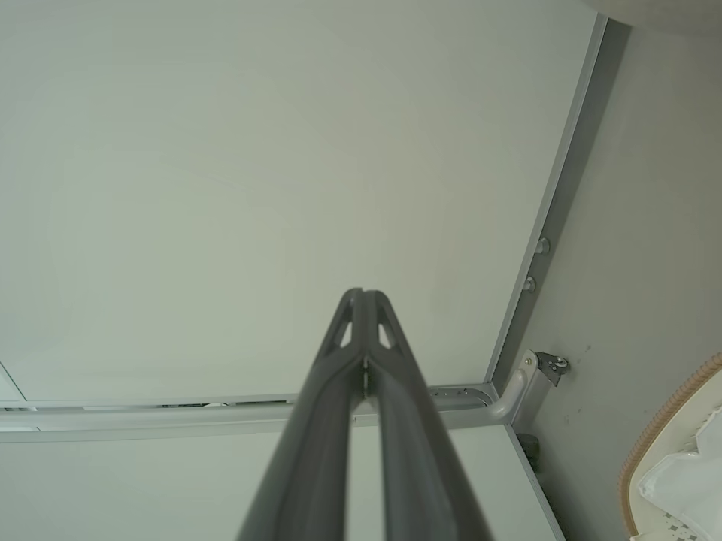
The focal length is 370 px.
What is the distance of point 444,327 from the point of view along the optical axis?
2.809 ft

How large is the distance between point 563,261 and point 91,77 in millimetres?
892

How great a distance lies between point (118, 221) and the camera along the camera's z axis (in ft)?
2.080

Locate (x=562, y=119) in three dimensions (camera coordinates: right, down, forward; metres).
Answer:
(0.341, -0.257, 0.624)

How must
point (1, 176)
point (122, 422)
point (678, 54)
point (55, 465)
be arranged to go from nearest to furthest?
point (678, 54) < point (1, 176) < point (55, 465) < point (122, 422)

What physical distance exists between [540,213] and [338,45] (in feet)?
1.567

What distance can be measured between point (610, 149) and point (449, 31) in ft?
1.125

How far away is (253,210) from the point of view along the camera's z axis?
660 mm

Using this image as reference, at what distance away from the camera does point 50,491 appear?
2.167 ft

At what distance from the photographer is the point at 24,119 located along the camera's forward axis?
531 mm

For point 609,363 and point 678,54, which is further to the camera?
point 609,363

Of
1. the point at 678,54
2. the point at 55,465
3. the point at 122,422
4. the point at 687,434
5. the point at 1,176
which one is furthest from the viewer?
the point at 122,422

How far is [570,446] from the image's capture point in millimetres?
746

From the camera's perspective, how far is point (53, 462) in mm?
706

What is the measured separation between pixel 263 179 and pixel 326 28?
25.3cm

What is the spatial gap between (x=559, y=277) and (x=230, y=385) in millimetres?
784

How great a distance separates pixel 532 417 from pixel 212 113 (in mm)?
934

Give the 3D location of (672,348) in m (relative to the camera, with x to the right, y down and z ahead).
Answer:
(0.446, 0.111, 0.524)

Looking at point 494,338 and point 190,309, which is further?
point 494,338

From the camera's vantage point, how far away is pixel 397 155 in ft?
2.086

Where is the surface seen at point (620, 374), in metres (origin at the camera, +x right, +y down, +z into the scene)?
(0.435, 0.175, 0.618)

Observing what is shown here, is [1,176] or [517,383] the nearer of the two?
[1,176]

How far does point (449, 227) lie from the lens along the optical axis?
2.356ft
